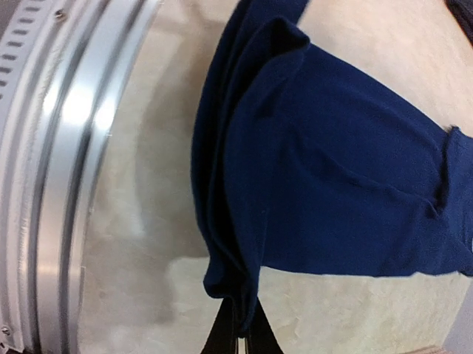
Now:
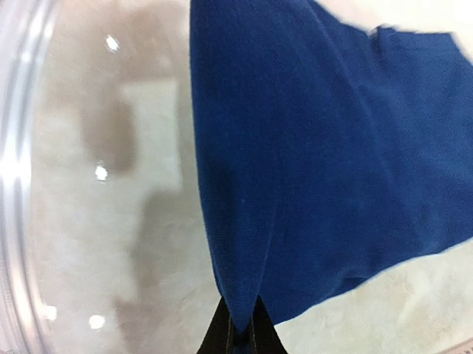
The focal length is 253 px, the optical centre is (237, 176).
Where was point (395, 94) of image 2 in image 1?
[427, 167]
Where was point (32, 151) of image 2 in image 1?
[126, 99]
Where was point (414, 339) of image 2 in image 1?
[380, 341]
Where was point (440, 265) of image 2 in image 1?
[410, 291]
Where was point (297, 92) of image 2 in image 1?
[384, 148]
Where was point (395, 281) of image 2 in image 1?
[385, 295]
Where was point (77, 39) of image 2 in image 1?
out of view
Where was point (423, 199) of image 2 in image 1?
[418, 244]
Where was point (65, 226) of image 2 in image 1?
[154, 202]
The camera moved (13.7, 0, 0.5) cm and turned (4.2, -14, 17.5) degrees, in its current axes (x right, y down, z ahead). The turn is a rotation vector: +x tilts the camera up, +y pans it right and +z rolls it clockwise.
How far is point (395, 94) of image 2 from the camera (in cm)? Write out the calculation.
Match in image 1: (427, 167)
Lens distortion: too large to triangulate
Depth: about 18.9 cm
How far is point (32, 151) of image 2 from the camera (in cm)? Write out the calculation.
Match in image 1: (126, 99)
Lens distortion: too large to triangulate
Depth: about 17.5 cm
